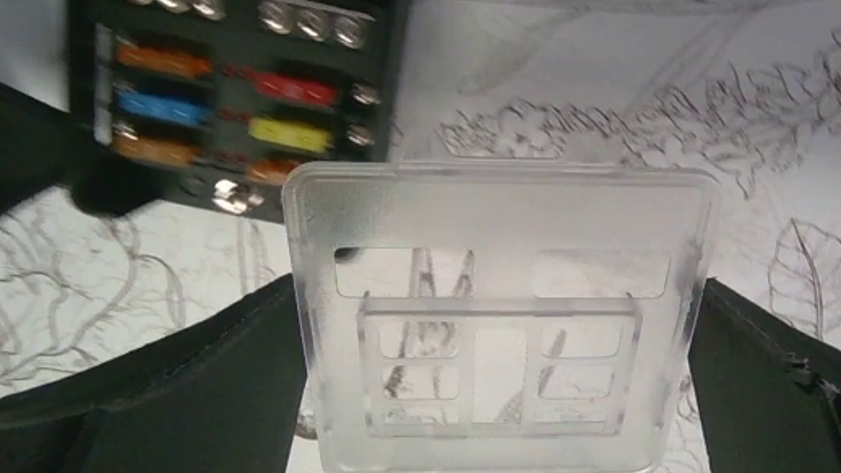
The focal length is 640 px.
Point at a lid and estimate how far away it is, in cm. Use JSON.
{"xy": [499, 312], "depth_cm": 13.1}
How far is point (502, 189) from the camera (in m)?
0.123
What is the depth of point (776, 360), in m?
0.096
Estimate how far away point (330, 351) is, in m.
0.133
